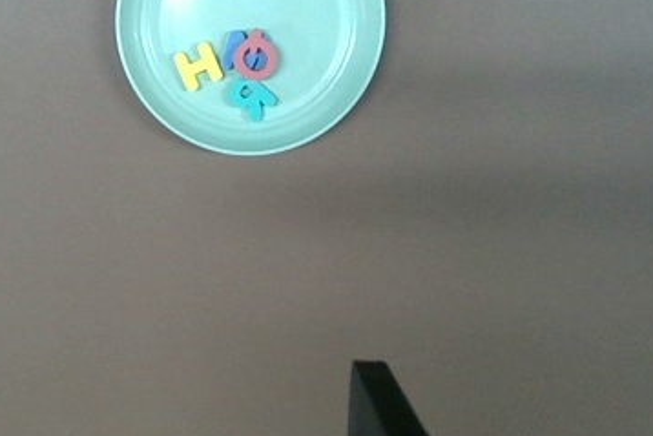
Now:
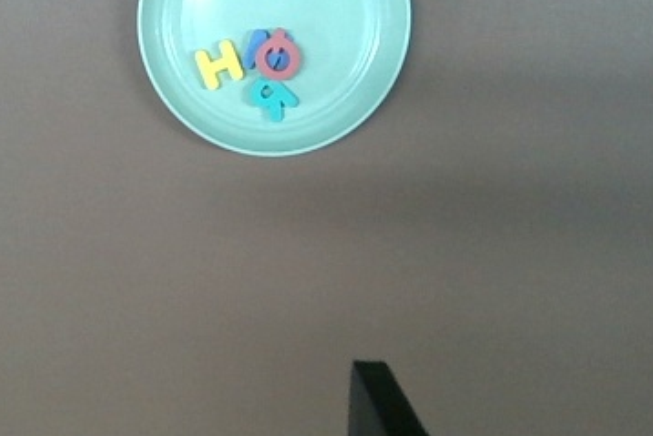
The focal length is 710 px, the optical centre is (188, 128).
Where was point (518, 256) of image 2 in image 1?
[502, 248]
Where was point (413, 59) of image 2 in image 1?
[389, 56]
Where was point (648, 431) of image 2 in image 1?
[637, 420]
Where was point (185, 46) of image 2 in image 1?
[164, 49]
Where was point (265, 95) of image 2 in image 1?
[244, 95]
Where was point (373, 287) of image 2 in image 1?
[358, 283]
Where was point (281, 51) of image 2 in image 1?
[259, 52]
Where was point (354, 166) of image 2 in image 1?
[336, 164]
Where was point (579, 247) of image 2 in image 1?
[561, 238]
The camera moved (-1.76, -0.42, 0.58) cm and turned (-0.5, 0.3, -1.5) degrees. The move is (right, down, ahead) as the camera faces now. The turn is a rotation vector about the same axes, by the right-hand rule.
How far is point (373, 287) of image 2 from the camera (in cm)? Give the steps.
Match in image 1: (358, 283)
Lens distortion: small
Corrected for the turn = (358, 283) rotated by (0.5, -0.3, 1.5) degrees = (350, 281)
Parallax in x = 350 − 373 = -23 px
Pixels from centre = 350 − 188 = 162 px
Depth = (focal length × move right − pixels from centre × move ahead) / parallax = (710 × (-1.76) − 162 × 0.58) / (-23) = (-1249.6 − 93.96) / (-23) = -1343.56 / (-23) = 58.4 cm
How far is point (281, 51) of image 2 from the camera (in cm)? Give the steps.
Match in image 1: (259, 52)
Lens distortion: small
Corrected for the turn = (259, 52) rotated by (0.5, -0.3, 1.5) degrees = (257, 48)
Parallax in x = 257 − 281 = -24 px
Pixels from centre = 257 − 188 = 69 px
Depth = (focal length × move right − pixels from centre × move ahead) / parallax = (710 × (-1.76) − 69 × 0.58) / (-24) = (-1249.6 − 40.02) / (-24) = -1289.62 / (-24) = 53.7 cm
